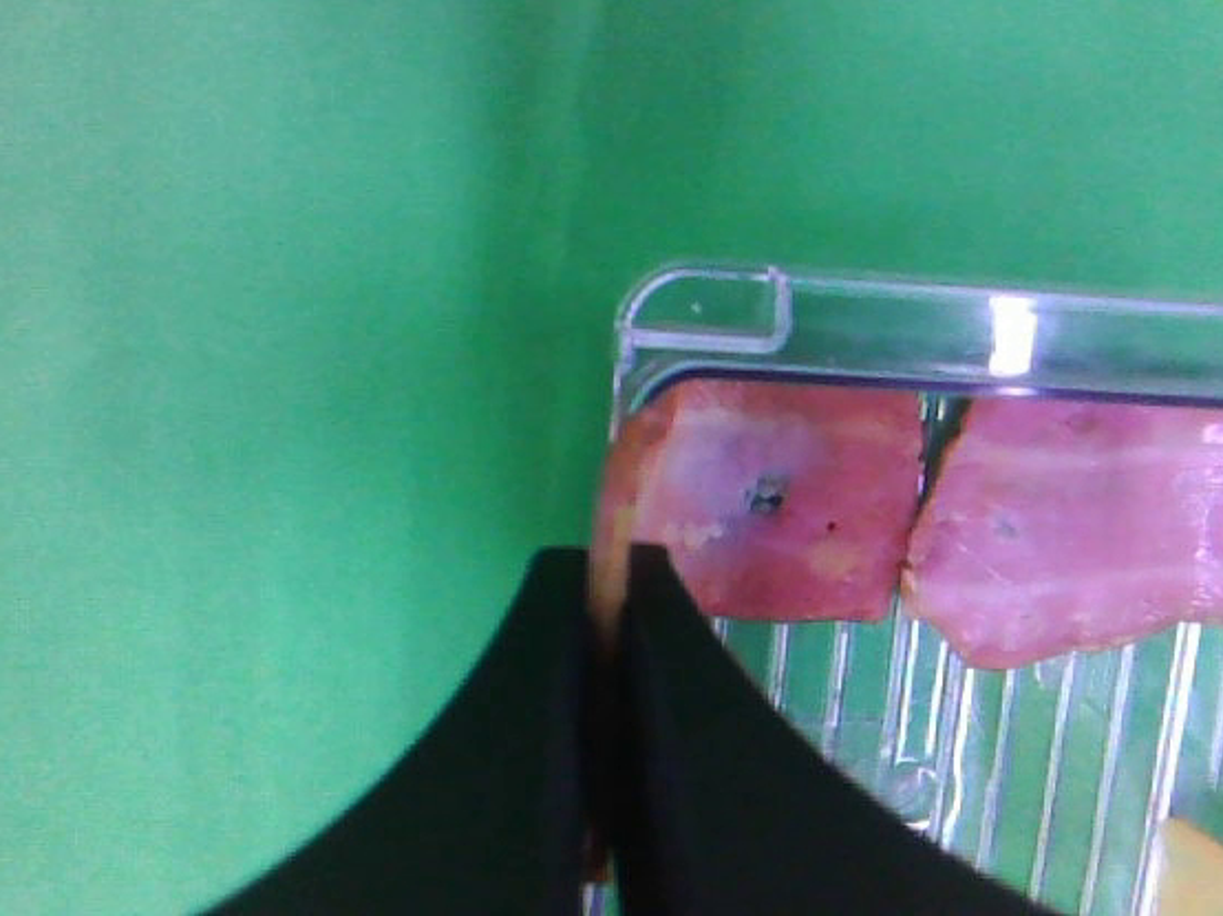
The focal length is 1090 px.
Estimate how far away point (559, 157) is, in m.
0.18
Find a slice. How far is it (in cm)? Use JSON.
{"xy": [1085, 524], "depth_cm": 19.2}
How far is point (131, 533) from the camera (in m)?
0.18
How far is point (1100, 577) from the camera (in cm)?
19.4
